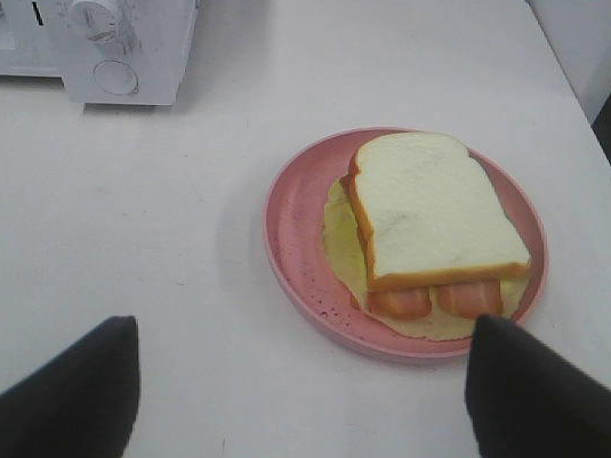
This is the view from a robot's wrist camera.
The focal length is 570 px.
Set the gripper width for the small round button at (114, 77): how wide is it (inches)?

I'd put it at 1.4 in.

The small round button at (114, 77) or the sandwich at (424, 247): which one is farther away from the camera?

That's the small round button.

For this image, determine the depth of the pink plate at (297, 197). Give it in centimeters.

Around 45.5 cm.

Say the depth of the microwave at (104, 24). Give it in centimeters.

Close to 43.2 cm.

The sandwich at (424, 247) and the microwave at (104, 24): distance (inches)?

Roughly 11.3 in.

